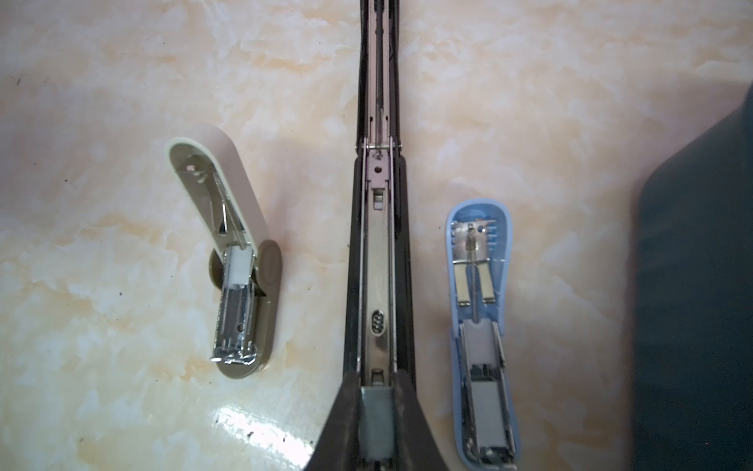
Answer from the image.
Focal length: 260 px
### how far is the small beige stapler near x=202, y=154 off the gripper centerline, left or right (cm)? No need to be exact. Tell me briefly.
From here, 6 cm left.

### What advance is still needed to bring the fingertips level with the small beige stapler (cm)? No need to be exact. Answer in a sentence.
I'd say 4 cm.

### For the hand to aim right at the small beige stapler, up or down according to its camera? Answer in a sentence.
Go up to aim at the small beige stapler.

